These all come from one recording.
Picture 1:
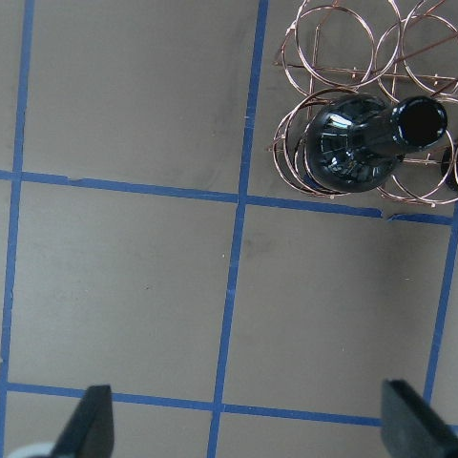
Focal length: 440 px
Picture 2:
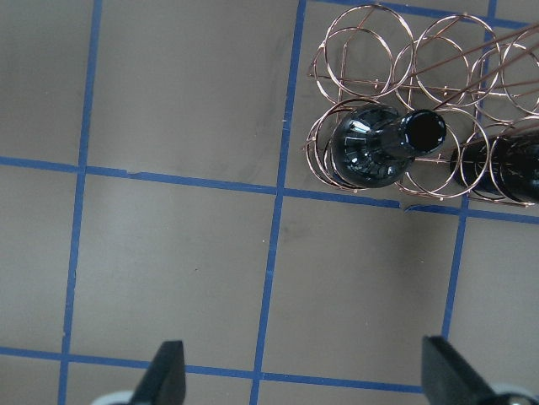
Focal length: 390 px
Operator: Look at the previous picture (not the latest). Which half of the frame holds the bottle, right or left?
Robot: right
